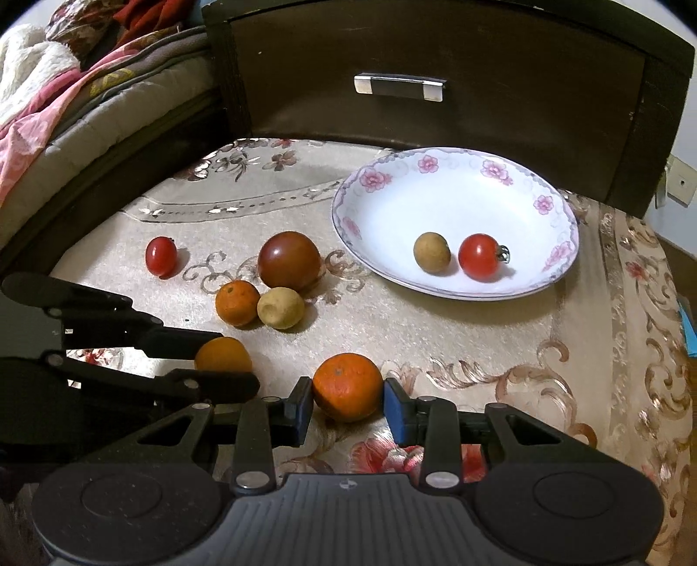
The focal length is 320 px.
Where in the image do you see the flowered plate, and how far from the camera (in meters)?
[563,210], 0.197 meters

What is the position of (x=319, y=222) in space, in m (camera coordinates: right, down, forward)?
(-0.026, -0.072, 0.269)

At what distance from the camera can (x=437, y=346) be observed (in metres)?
0.182

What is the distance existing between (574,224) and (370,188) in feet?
0.544

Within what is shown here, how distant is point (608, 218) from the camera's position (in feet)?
0.743

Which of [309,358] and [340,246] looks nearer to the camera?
[309,358]

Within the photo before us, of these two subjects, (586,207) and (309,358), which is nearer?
(309,358)

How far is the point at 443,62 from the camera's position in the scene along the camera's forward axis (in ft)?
0.738

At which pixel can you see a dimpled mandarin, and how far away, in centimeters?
(348,387), 13.0 centimeters

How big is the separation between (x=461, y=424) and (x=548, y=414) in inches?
3.89

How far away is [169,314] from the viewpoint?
0.222m

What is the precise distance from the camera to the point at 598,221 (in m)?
0.229

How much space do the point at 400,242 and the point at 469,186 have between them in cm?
9.6

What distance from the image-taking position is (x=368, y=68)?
0.860 feet

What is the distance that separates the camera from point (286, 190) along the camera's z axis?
1.004 ft

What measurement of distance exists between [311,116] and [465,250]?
27.1 cm

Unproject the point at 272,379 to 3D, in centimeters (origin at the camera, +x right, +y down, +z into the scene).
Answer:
(-4.6, 4.3, 18.4)

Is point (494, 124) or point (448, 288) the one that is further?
point (494, 124)

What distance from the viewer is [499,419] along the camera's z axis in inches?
2.98
